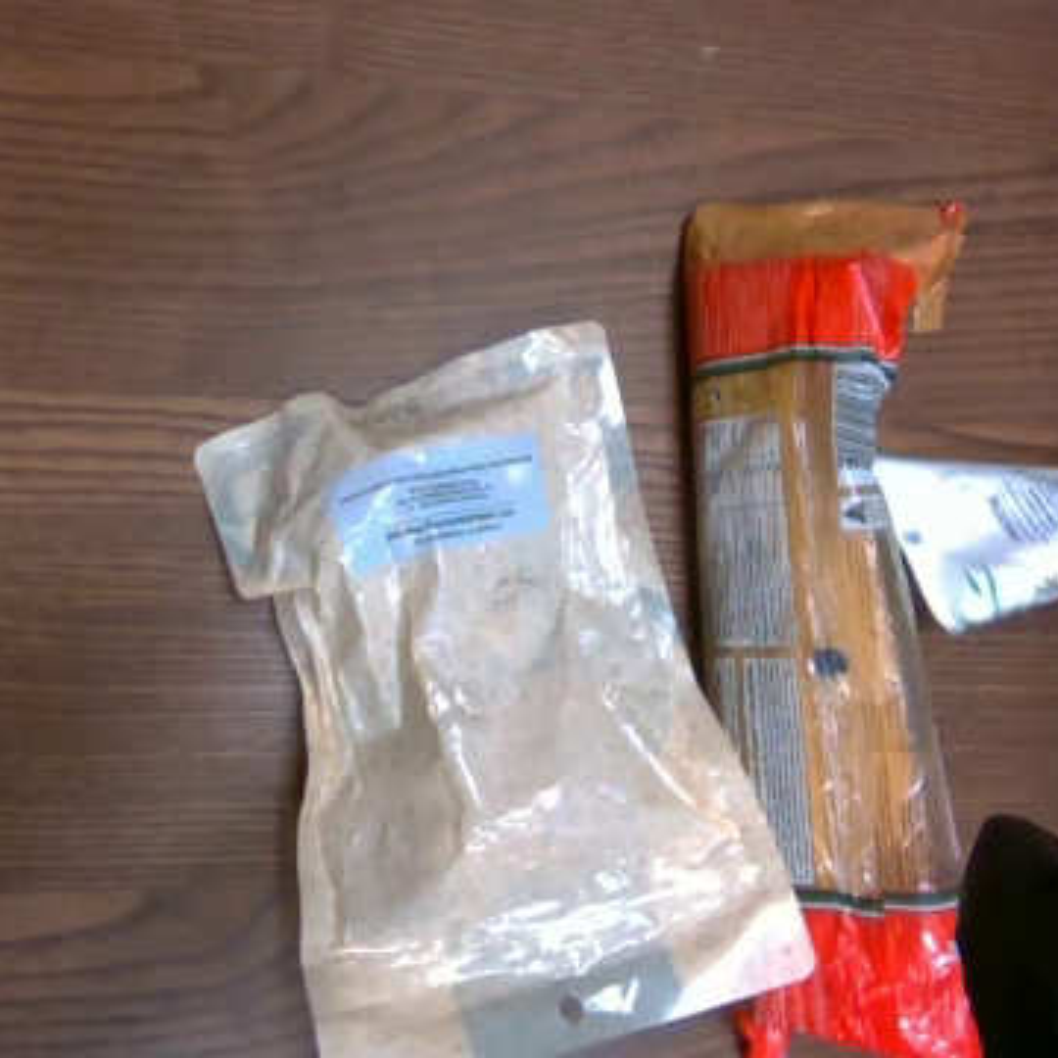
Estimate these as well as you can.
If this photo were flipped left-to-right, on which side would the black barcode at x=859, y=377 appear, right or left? left
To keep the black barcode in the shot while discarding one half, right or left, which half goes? left
